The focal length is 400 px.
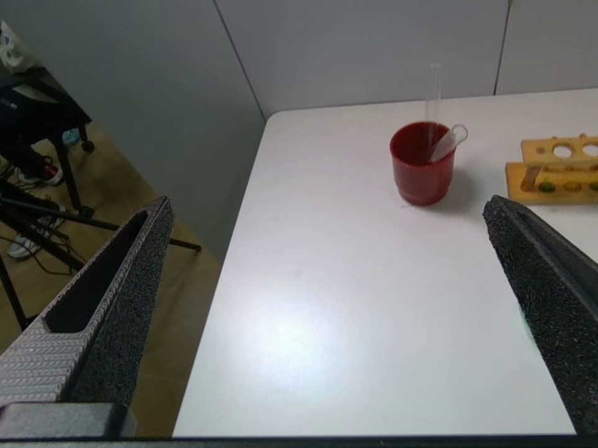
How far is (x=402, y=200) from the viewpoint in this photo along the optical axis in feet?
1.90

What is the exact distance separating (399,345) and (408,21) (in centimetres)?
44.3

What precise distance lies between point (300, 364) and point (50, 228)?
1.68 m

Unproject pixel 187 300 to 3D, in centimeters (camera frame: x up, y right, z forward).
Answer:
(-29.7, -43.4, 156.4)

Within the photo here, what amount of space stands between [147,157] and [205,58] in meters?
0.39

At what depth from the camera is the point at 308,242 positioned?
1.902 feet

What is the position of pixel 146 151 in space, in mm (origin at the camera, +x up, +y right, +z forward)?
(175, -367, 965)

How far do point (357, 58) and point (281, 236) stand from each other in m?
0.31

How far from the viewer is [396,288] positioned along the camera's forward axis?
0.51m

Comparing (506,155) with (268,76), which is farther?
(268,76)

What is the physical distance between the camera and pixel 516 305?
45.9cm

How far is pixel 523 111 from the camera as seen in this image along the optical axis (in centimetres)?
61.5

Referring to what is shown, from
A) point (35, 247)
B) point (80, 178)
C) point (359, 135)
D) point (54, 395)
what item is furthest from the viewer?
point (80, 178)

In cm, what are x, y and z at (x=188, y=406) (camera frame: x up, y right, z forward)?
(-22.6, -13.6, 49.5)

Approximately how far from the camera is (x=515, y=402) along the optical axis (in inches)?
16.03

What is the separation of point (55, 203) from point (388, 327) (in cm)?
202.9

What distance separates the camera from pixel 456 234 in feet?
1.73

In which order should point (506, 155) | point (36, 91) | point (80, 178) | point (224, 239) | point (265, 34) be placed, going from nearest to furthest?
point (506, 155), point (265, 34), point (224, 239), point (36, 91), point (80, 178)

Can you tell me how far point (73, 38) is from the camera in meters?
0.70

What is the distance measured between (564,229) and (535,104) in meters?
0.23

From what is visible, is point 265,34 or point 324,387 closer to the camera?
point 324,387

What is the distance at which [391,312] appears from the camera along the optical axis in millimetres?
492

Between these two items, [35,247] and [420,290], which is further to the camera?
[35,247]
